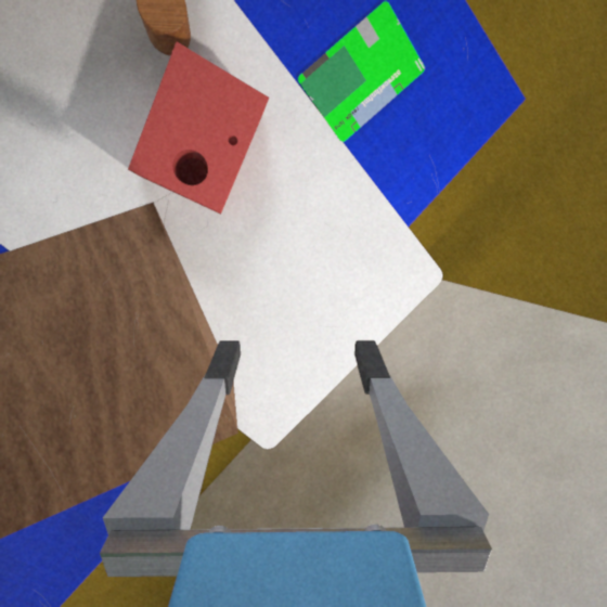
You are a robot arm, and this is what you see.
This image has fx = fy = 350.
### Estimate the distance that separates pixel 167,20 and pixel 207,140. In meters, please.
0.07

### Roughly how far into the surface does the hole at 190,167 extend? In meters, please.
0.03

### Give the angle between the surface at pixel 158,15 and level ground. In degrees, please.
0

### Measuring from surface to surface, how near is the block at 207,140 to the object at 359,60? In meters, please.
0.03

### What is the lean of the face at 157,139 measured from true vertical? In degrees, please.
90

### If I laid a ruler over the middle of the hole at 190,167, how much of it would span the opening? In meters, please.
0.02

